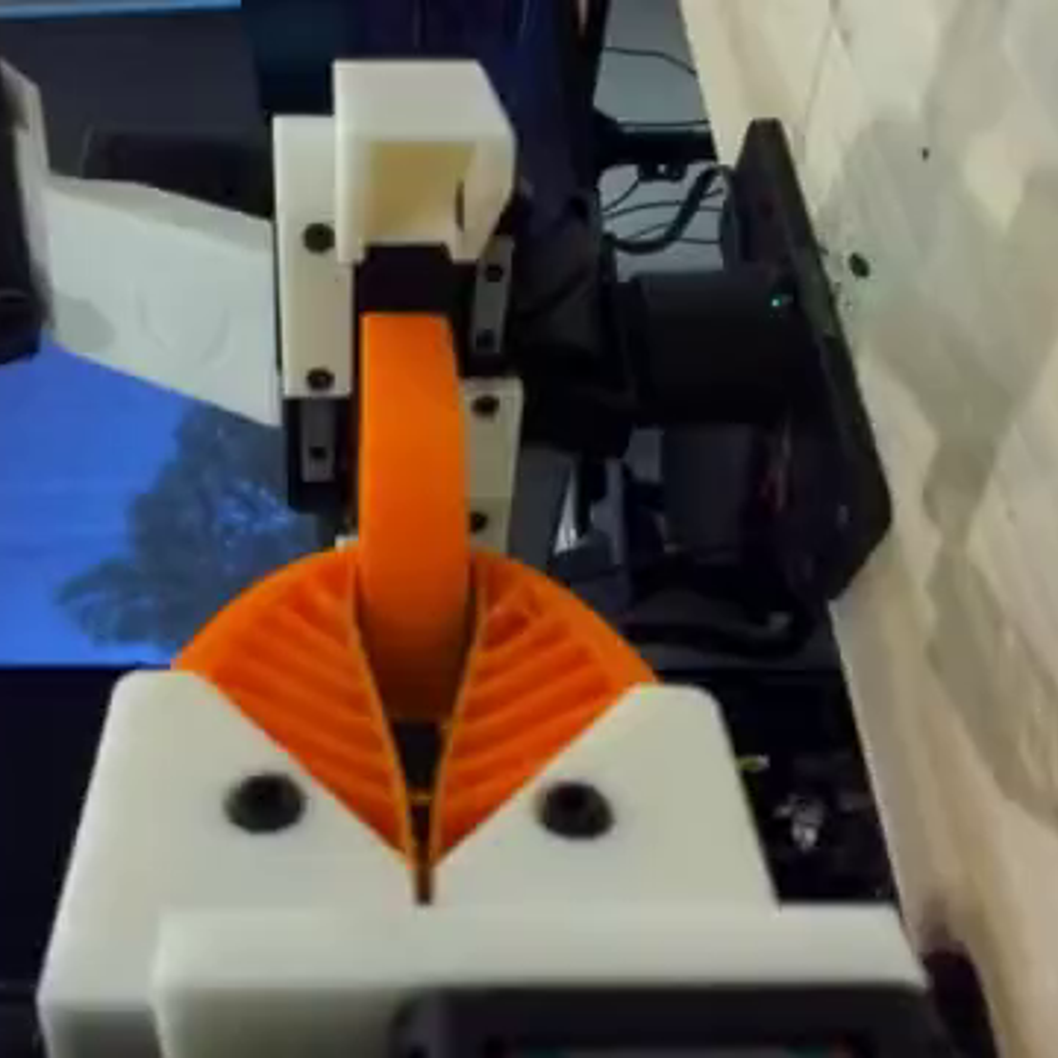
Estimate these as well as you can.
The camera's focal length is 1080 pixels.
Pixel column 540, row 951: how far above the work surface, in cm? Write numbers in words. Fifteen centimetres.
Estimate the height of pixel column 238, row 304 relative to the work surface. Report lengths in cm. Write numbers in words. Twenty-one centimetres.
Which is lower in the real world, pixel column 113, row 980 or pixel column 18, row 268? Pixel column 113, row 980.
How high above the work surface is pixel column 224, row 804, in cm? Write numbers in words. Eighteen centimetres.
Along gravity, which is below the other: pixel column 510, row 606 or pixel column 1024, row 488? Pixel column 1024, row 488.
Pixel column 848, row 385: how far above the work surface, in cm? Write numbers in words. Zero centimetres.
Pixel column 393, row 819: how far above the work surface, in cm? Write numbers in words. Seventeen centimetres.
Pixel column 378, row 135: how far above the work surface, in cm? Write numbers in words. Seventeen centimetres.
